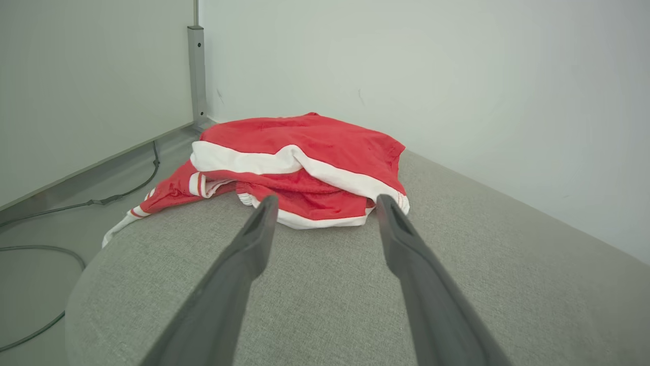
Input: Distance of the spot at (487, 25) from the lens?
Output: about 46.4 cm
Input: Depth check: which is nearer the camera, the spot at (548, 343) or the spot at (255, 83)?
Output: the spot at (548, 343)
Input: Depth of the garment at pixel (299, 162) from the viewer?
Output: about 27.1 cm
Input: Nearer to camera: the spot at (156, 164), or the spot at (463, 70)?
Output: the spot at (463, 70)
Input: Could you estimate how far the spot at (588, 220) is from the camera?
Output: about 55.0 cm
